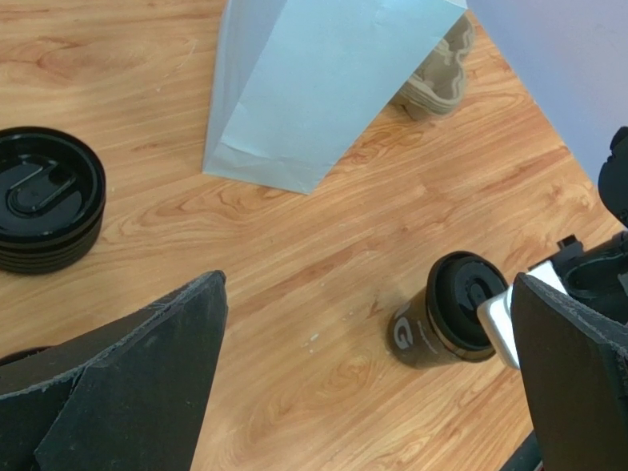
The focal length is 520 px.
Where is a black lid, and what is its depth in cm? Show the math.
Location: (27, 174)
Edges: (26, 127), (26, 272)
Span in the image = 272 - 127 = 145 px
Actual span ≈ 10.1 cm
Depth = focal length · actual span / span in the image = 520 · 10.1 / 145 = 36.2 cm
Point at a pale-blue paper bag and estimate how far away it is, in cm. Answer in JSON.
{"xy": [347, 2], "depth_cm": 33.7}
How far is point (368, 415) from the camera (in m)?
0.478
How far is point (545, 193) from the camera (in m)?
0.775
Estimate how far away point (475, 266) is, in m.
0.465
